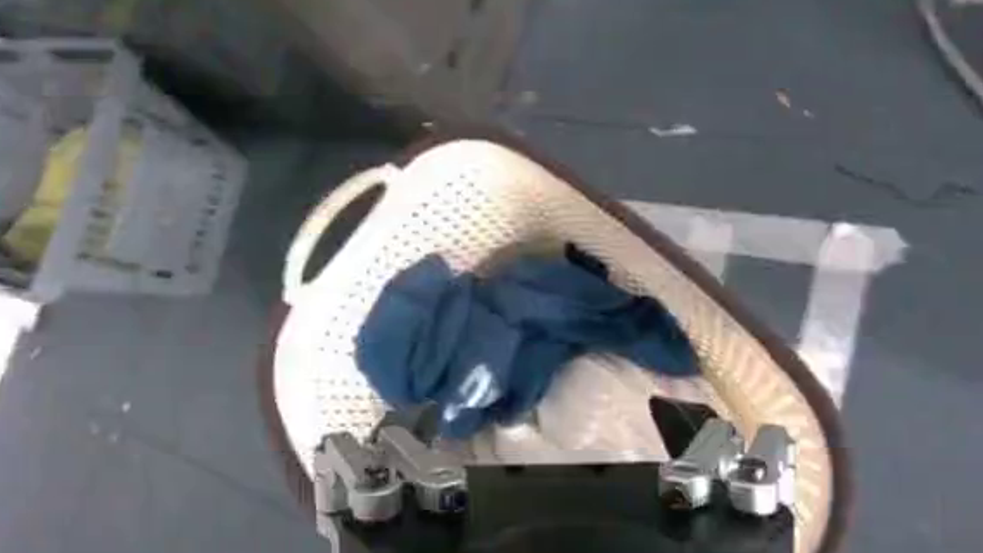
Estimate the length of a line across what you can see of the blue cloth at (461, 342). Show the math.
True size ≈ 22.6 cm
Edges: (361, 370), (631, 295)
Size in pixels = √((631 - 361)² + (370 - 295)²) = 280 px
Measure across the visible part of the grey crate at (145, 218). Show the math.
True size ≈ 27.2 cm
Edges: (107, 42), (107, 291)
Size in pixels = 291 - 42 = 249 px
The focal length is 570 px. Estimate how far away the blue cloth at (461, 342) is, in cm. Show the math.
Depth = focal length × true size / size in pixels = 570 × 22.6 / 280 = 46.0 cm
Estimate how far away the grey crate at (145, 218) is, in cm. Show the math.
Depth = focal length × true size / size in pixels = 570 × 27.2 / 249 = 62.3 cm
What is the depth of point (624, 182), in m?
0.527
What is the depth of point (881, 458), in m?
0.392
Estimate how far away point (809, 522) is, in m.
0.311
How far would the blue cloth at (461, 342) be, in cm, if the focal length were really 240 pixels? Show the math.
Depth = focal length × true size / size in pixels = 240 × 22.6 / 280 = 19.4 cm
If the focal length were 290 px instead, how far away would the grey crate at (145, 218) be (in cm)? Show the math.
Depth = focal length × true size / size in pixels = 290 × 27.2 / 249 = 31.7 cm
